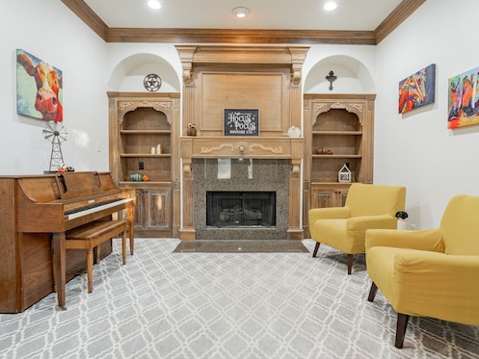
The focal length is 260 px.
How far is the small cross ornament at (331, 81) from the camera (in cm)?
428.1
